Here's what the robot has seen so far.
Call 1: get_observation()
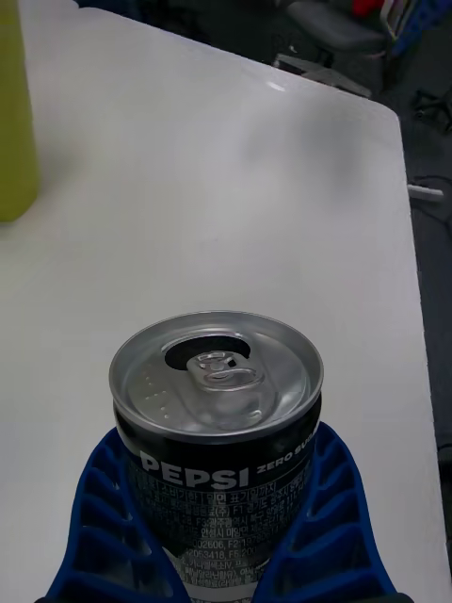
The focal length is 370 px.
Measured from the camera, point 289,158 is 20 inches away.
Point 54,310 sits 12 inches from the camera.
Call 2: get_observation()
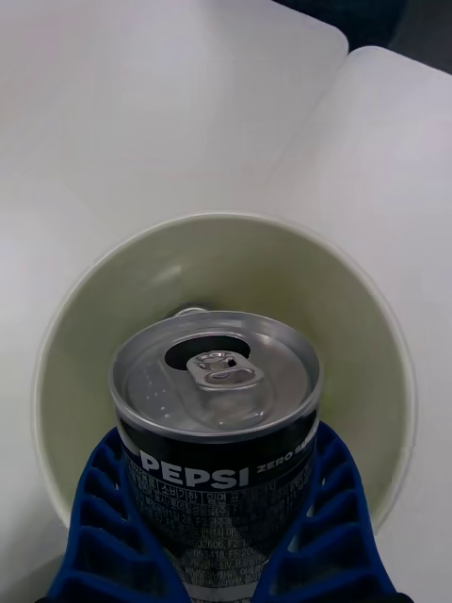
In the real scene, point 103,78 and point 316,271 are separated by 19 inches, point to point.
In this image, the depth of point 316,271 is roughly 9 inches.
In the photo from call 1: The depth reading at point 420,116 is 103 inches.
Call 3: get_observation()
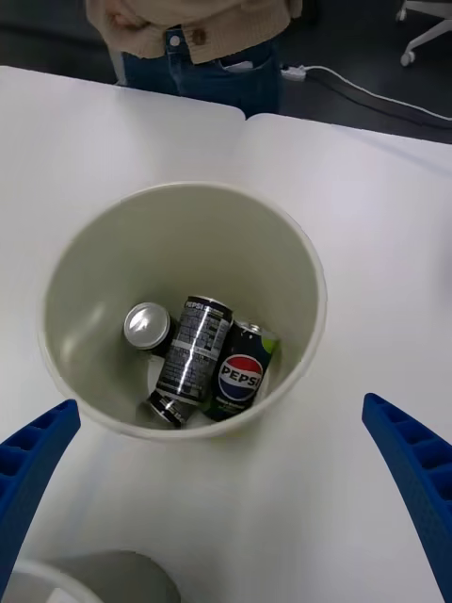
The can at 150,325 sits 15 inches from the camera.
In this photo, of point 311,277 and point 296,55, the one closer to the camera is point 311,277.
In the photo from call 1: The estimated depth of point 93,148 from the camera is 17 inches.
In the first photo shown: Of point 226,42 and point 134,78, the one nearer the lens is point 134,78.
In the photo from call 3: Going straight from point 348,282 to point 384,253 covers 3 inches.
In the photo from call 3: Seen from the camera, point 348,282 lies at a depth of 20 inches.
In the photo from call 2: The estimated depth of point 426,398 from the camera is 16 inches.
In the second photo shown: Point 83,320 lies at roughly 9 inches from the camera.
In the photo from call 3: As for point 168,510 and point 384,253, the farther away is point 384,253.
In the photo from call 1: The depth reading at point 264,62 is 93 inches.
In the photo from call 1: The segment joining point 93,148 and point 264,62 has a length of 94 inches.
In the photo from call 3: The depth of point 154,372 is 17 inches.
